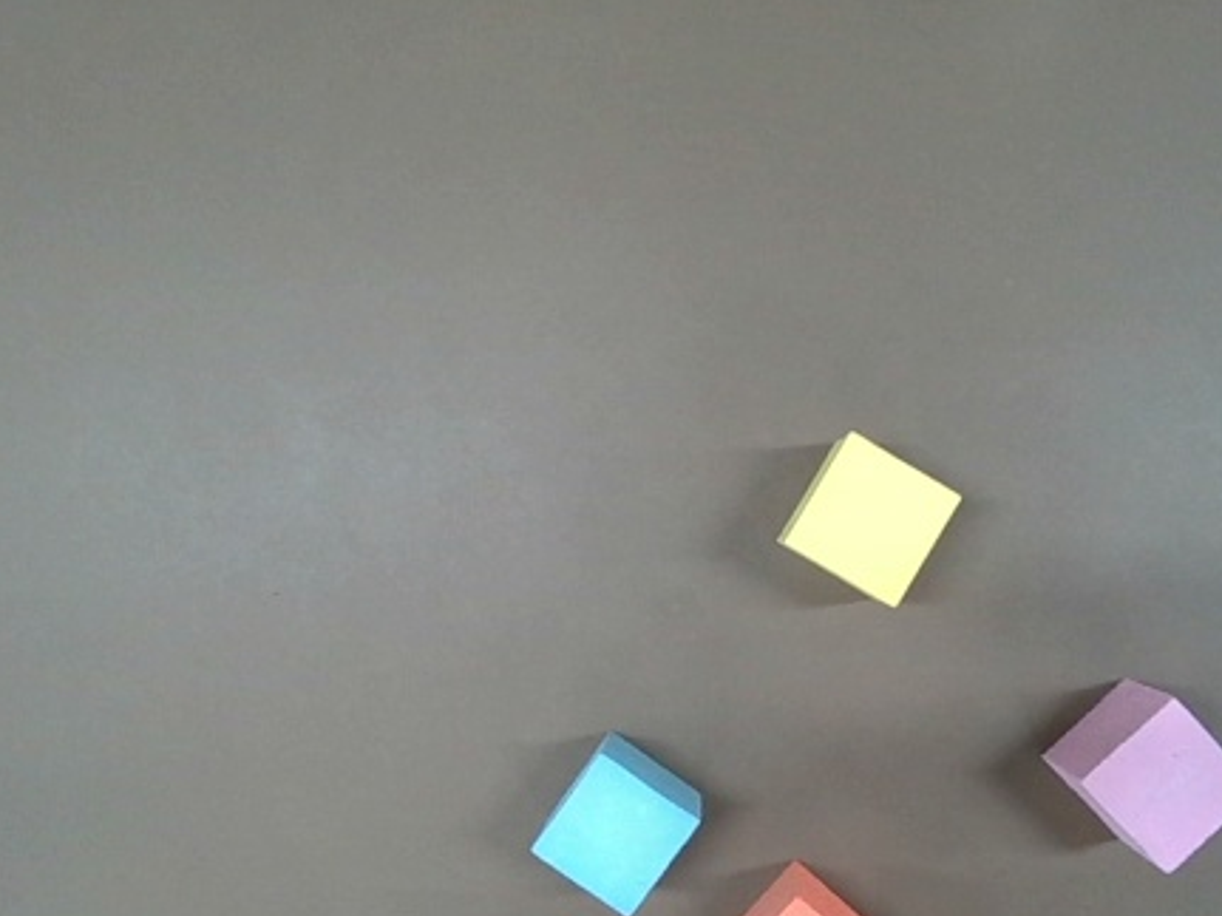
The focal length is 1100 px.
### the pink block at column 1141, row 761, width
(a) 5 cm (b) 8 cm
b

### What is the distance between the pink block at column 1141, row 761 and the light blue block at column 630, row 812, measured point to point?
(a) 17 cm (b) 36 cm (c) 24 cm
c

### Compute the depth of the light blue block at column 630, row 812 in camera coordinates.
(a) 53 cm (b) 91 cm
a

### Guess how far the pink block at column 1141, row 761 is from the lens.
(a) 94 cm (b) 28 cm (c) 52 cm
c

